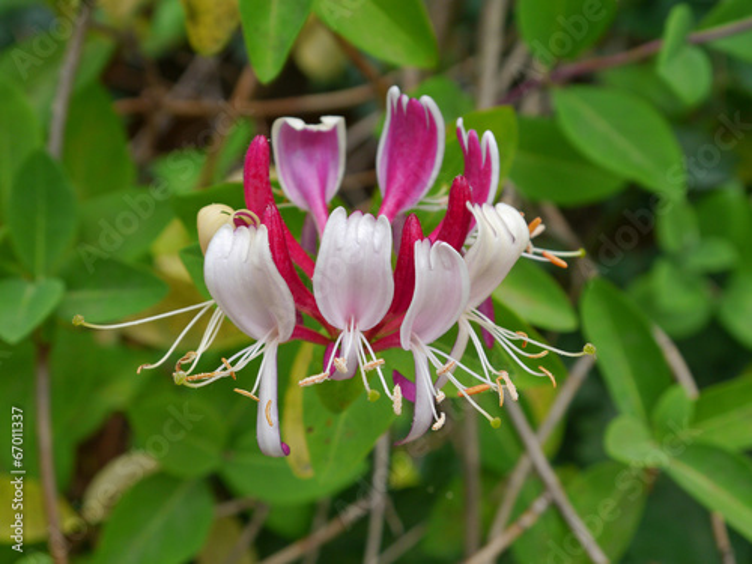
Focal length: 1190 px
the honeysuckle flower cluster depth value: 0.14 meters
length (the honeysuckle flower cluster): 0.06 meters
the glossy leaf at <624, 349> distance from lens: 0.20 meters
